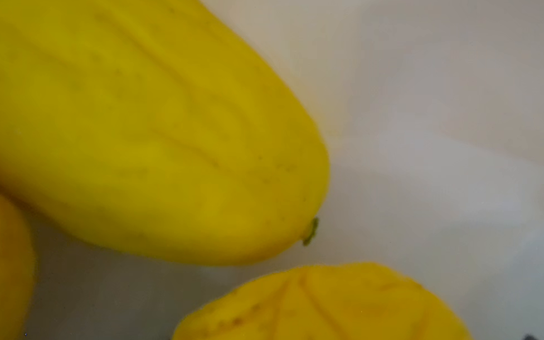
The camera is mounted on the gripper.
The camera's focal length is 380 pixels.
distance camera to the spot at pixel (165, 112) (mm): 70
viewer distance to the spot at pixel (256, 283) (mm): 78
camera-nearest of the spot at pixel (103, 87) and the spot at pixel (357, 184): spot at pixel (103, 87)
distance from the spot at pixel (122, 106) to the spot at pixel (357, 184) (mm): 79
depth at the spot at pixel (94, 92) (mm): 68
the spot at pixel (165, 112) to the spot at pixel (103, 87) straight line (mm): 10
farther from camera (the spot at pixel (499, 316) vs the spot at pixel (122, 106)): spot at pixel (499, 316)
